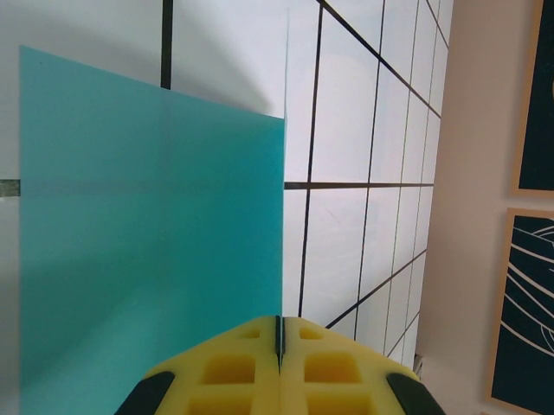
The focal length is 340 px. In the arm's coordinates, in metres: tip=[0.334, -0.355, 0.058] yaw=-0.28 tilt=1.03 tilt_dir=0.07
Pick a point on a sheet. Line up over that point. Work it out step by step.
Sheet: at (147, 242)
Where the gripper would land: (164, 295)
Offset right in the image ≈ -0.006 m
Offset up in the image ≈ 0.020 m
Image right, in the arm's axes = (cos(yaw), sin(yaw)) = (cos(-0.28), sin(-0.28)) = (0.961, -0.276)
Image up, in the arm's axes = (-sin(yaw), cos(yaw)) = (0.276, 0.961)
Move = offset right · image right + offset up · image up = -0.006 · (0.961, -0.276) + 0.020 · (0.276, 0.961) = (0.000, 0.021) m
Target = tip + move = (0.334, -0.355) + (0.000, 0.021) = (0.334, -0.334) m
Length of the move = √(0.000² + 0.021²) = 0.021 m
Lined up to begin with (within 0.02 m)? 0.021 ≥ 0.02, so no
